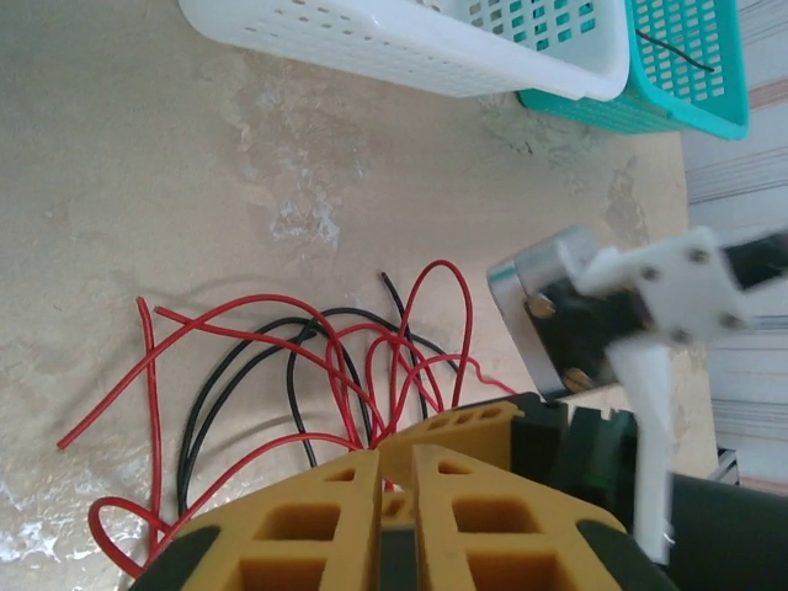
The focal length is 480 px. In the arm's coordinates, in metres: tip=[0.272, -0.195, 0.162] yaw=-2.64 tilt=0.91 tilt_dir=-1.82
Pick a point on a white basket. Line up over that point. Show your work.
White basket: pixel (456, 48)
Where the gripper would land: (166, 413)
Offset right in the image: about 0.062 m
Offset up in the image: about 0.140 m
Image right, in the arm's axes = (cos(yaw), sin(yaw)) = (cos(-2.64), sin(-2.64)) = (-0.877, -0.481)
Image up, in the arm's axes = (-sin(yaw), cos(yaw)) = (0.481, -0.877)
Move = offset right * image right + offset up * image up = 0.062 * (-0.877, -0.481) + 0.140 * (0.481, -0.877) = (0.013, -0.153) m
Goal = tip + move = (0.272, -0.195) + (0.013, -0.153) = (0.285, -0.348) m
Distance to move = sqrt(0.013^2 + (-0.153)^2) = 0.154 m
Already lined up (within 0.02 m)? 0.154 >= 0.02, so no
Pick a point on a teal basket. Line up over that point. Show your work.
Teal basket: pixel (677, 105)
Where the gripper would land: (166, 413)
Offset right in the image: about 0.288 m
Offset up in the image: about 0.203 m
Image right, in the arm's axes = (cos(yaw), sin(yaw)) = (cos(-2.64), sin(-2.64)) = (-0.877, -0.481)
Image up, in the arm's axes = (-sin(yaw), cos(yaw)) = (0.481, -0.877)
Move = offset right * image right + offset up * image up = 0.288 * (-0.877, -0.481) + 0.203 * (0.481, -0.877) = (-0.155, -0.317) m
Goal = tip + move = (0.272, -0.195) + (-0.155, -0.317) = (0.117, -0.512) m
Distance to move = sqrt((-0.155)^2 + (-0.317)^2) = 0.353 m
Already lined up (within 0.02 m)? 0.353 >= 0.02, so no
